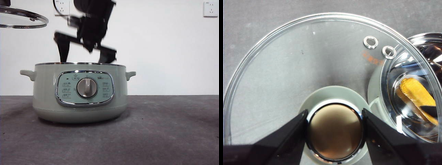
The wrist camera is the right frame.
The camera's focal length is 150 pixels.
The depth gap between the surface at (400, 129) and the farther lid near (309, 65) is 188 millimeters.
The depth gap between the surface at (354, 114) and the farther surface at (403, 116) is 262 millimeters.
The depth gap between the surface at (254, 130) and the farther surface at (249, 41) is 79 millimeters.
